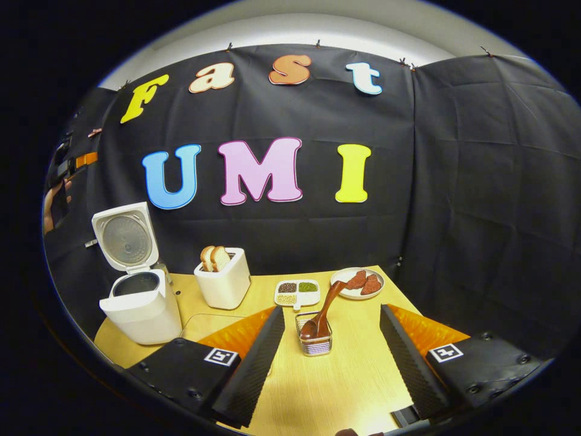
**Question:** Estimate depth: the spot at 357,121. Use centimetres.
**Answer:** 75.4

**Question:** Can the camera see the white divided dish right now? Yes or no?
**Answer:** Yes.

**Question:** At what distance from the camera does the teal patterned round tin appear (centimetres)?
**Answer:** Not in the image.

